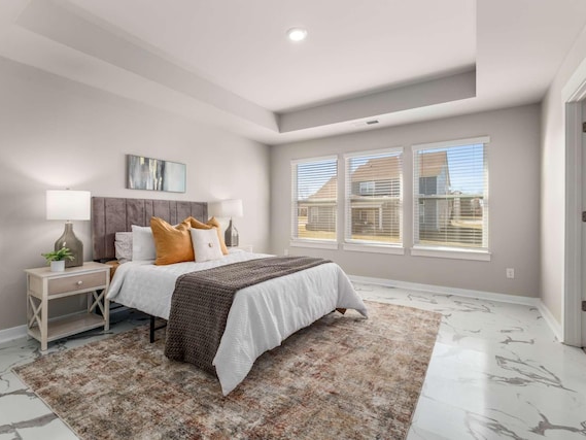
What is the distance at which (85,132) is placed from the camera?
3221mm

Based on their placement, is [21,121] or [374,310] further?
[374,310]

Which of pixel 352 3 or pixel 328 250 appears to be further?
pixel 328 250

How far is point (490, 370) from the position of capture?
7.58ft

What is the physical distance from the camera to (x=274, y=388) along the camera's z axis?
2014 mm

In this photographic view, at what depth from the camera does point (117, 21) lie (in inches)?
100

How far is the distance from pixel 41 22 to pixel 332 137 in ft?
12.9

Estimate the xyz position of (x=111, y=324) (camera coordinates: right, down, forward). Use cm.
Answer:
(-183, 105, 314)

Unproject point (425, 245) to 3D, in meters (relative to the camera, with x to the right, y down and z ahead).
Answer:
(1.91, 0.37, 4.67)

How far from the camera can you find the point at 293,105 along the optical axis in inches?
183

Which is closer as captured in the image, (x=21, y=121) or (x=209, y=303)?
(x=209, y=303)

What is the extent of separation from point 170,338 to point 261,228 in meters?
3.56

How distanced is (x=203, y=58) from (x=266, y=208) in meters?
3.09

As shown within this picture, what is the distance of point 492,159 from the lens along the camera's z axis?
415cm

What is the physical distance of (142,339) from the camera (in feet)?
9.01

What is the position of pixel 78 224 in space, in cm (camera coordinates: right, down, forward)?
(-221, 4, 319)

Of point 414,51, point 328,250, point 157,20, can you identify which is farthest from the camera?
point 328,250

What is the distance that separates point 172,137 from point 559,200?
4266 mm

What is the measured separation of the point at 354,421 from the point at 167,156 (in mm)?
3611

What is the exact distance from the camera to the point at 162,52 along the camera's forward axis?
306 cm

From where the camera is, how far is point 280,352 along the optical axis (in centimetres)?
254

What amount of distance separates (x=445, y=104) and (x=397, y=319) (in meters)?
2.57

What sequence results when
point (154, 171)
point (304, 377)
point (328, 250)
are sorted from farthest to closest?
point (328, 250)
point (154, 171)
point (304, 377)
